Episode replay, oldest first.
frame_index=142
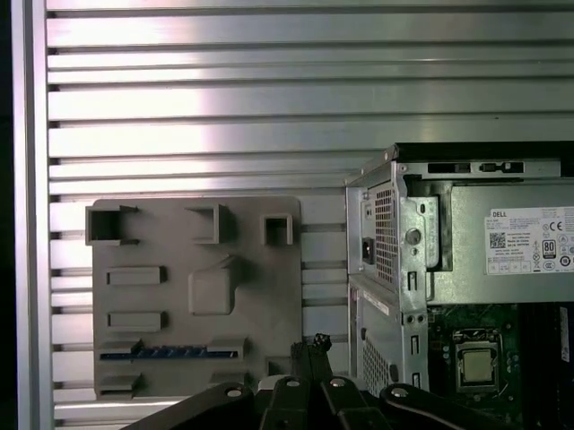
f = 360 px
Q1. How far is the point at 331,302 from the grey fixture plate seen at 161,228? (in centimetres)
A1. Around 19.6 centimetres.

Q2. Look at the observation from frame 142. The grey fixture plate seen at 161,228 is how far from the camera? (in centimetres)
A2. Around 37.2 centimetres.

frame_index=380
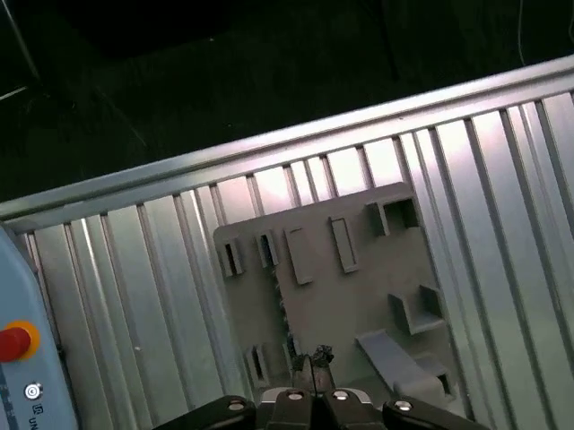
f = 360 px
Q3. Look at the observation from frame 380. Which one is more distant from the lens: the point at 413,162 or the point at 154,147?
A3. The point at 154,147.

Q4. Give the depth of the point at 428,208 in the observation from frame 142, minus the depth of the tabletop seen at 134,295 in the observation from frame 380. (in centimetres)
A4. -15.5 centimetres.

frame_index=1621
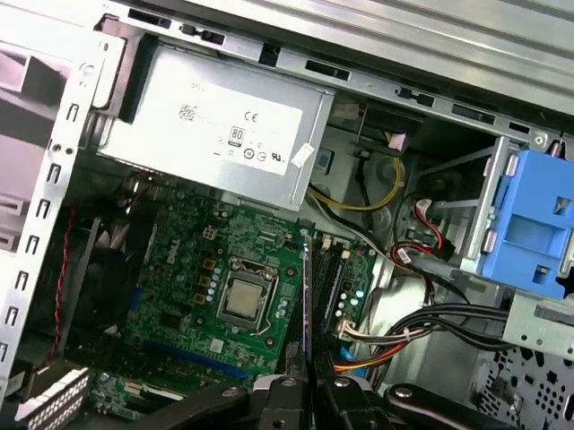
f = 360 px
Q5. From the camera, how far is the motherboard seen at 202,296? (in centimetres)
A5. Around 35.9 centimetres.

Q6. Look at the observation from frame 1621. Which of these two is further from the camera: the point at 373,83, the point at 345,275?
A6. The point at 345,275.

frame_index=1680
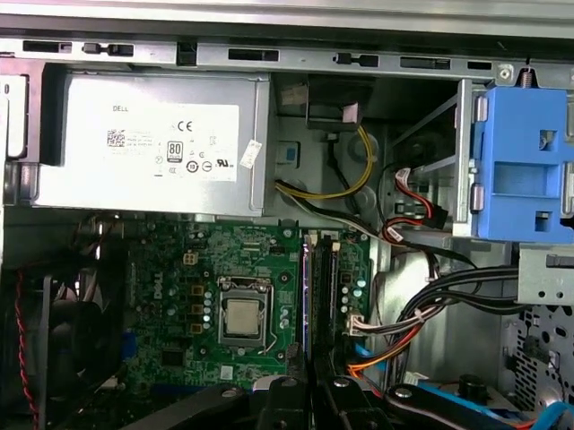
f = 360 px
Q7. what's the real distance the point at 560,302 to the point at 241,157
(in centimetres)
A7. Around 19.2 centimetres.

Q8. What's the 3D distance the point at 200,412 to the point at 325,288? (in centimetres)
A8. Around 24.6 centimetres.

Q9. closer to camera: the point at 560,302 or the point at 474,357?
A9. The point at 560,302.

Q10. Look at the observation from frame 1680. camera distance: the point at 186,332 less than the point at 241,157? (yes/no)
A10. No.

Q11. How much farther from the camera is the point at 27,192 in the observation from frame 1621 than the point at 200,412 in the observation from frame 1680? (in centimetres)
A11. 28.0 centimetres.

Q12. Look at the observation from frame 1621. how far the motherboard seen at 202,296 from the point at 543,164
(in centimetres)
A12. Around 30.2 centimetres.

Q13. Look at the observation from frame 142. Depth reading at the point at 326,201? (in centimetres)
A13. Around 38.3 centimetres.

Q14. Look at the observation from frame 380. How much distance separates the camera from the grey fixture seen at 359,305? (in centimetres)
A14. Around 36.2 centimetres.

